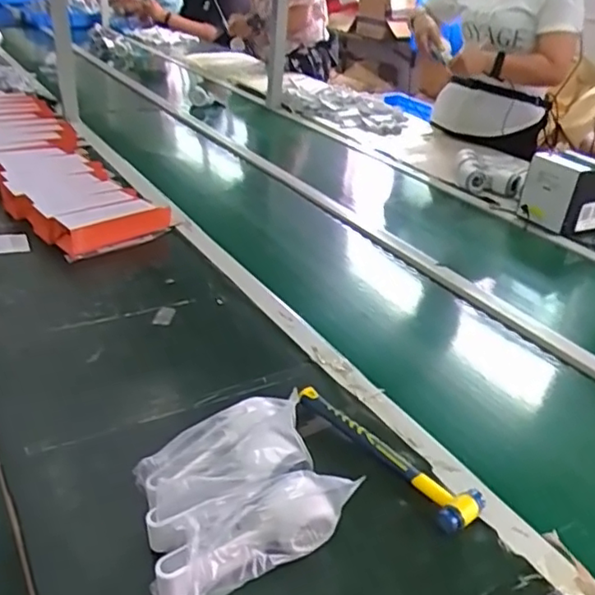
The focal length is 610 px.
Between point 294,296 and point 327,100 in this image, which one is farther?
point 327,100

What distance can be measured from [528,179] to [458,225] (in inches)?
12.06

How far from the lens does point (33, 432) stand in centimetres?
79.2

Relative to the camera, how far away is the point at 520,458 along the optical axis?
173.2 centimetres

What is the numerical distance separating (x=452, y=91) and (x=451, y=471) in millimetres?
1514

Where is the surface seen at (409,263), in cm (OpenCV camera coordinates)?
(20.9, -6.3, 113.5)

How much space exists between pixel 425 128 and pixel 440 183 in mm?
482

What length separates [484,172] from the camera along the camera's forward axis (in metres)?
1.550

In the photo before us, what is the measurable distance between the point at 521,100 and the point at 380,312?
80.2 cm

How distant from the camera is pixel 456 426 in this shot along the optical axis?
5.837 ft

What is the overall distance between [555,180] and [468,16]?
2.928ft

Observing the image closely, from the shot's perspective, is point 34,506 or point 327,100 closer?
point 34,506

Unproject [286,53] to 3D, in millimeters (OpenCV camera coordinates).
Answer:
(-45, -1002, 2502)

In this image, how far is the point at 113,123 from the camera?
7.123ft

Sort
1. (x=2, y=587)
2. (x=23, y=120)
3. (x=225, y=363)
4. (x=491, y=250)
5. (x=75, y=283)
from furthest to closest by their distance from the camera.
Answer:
(x=23, y=120), (x=491, y=250), (x=2, y=587), (x=75, y=283), (x=225, y=363)

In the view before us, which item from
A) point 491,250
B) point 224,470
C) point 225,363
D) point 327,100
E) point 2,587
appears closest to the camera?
point 224,470

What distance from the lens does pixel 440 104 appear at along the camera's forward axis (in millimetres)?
1982

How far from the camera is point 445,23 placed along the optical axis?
1.890m

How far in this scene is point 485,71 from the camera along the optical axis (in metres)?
1.818

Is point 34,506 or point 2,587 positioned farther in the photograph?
point 2,587

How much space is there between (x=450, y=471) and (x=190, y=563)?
311mm

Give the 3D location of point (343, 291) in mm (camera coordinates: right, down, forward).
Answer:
(119, -16, 1564)

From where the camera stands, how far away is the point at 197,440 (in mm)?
620
